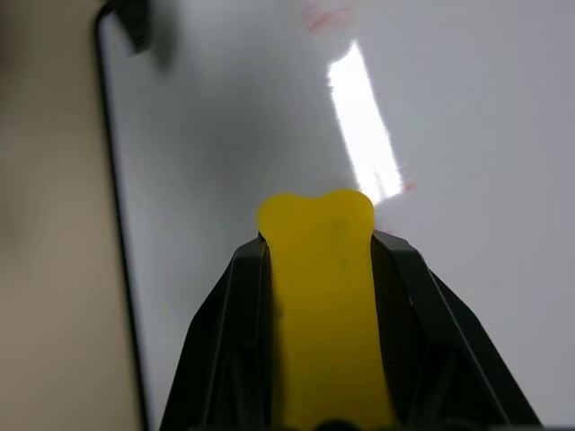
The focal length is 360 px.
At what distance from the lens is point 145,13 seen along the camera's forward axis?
119mm

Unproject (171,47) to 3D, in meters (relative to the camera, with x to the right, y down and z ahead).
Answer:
(-0.043, -0.065, 0.135)

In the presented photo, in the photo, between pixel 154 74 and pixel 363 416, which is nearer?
pixel 363 416

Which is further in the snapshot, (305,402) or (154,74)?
(154,74)

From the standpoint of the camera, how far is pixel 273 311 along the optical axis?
3.24 inches

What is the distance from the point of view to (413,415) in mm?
66

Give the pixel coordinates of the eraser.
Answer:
[322,297]

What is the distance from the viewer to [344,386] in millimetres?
78

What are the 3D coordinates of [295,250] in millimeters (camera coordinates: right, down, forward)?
(3, 9, 89)

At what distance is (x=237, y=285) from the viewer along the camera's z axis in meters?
0.071

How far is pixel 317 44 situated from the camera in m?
0.127

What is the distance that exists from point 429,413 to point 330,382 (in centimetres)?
2.1

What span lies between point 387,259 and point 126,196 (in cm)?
9.8

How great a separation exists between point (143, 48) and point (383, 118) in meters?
0.085

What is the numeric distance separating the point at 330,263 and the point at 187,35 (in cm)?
10.5

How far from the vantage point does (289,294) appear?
8.4cm

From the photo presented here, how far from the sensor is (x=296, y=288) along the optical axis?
0.085m

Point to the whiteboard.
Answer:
(503, 135)

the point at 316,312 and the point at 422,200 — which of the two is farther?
the point at 422,200
